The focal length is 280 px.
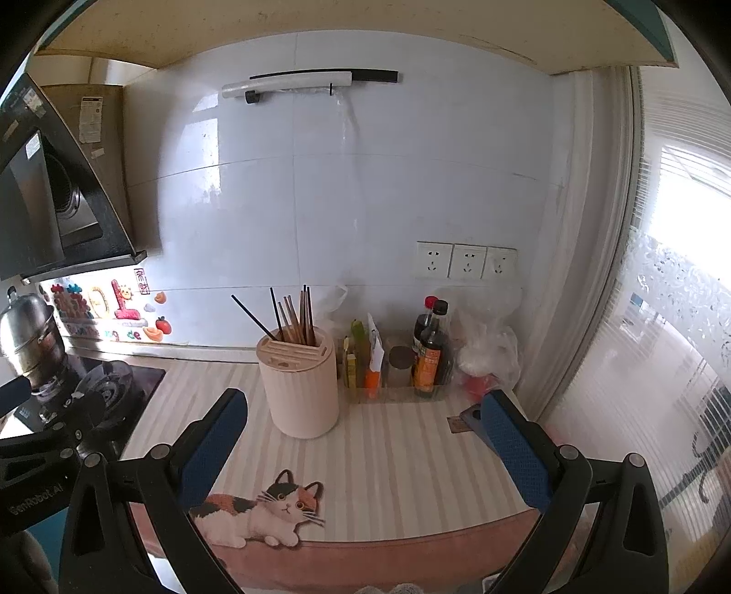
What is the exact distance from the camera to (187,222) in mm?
501

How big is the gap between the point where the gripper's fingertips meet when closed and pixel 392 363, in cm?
47.9

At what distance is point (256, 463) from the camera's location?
449 millimetres

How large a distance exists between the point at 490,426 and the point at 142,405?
768 millimetres

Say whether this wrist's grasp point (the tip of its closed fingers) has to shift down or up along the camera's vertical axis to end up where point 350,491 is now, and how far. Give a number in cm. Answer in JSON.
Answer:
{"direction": "down", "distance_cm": 28.1}

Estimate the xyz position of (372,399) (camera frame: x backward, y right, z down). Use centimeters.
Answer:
(-60.6, 0.8, 20.0)

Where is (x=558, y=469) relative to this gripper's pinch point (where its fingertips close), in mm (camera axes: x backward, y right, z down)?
(69, 55, 12)

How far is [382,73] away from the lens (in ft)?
1.235

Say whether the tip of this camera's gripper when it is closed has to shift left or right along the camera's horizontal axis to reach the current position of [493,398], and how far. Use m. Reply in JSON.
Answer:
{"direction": "right", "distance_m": 0.048}

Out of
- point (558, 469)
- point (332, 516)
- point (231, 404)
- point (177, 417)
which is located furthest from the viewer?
point (177, 417)

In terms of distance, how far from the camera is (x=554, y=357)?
2.019ft

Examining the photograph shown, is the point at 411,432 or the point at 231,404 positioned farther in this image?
the point at 411,432

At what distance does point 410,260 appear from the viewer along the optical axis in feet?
1.934

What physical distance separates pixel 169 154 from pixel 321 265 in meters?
0.425

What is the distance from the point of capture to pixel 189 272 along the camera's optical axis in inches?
22.01

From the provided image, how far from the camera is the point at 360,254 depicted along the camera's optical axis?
0.575 metres

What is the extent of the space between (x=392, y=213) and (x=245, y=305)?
15.20 inches

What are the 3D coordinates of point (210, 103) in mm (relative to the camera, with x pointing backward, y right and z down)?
(-378, -306, -399)

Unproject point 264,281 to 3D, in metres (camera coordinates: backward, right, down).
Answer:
(-0.590, -0.227, -0.059)

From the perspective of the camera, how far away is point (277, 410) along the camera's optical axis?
483 millimetres

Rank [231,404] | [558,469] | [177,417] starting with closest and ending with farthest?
[558,469], [231,404], [177,417]

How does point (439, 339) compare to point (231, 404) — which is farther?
point (439, 339)

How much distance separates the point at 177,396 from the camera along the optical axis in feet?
1.844

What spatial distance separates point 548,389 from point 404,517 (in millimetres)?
512

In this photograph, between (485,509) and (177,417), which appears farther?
(177,417)

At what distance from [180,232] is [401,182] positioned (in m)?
0.483

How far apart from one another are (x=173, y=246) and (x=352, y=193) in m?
0.417
